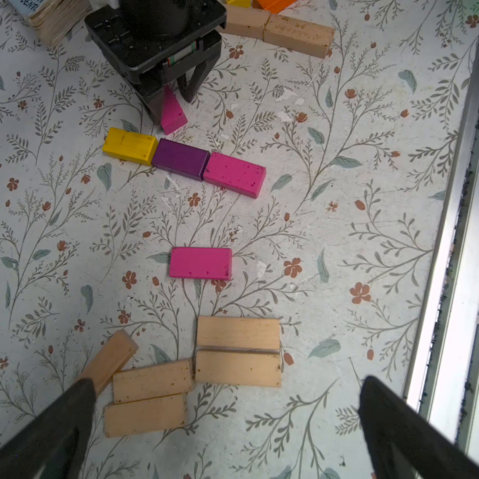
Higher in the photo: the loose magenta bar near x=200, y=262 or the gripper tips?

The loose magenta bar near x=200, y=262.

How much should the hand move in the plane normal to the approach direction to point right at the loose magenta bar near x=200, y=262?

Left 2.4 centimeters / down 4.9 centimeters.

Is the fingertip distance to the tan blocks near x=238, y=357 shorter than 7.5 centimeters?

No.

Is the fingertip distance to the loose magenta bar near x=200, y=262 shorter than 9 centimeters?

No.

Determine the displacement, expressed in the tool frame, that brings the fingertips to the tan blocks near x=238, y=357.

Right 1.2 centimeters / down 10.7 centimeters / forward 10.5 centimeters.

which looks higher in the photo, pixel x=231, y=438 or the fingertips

The fingertips.

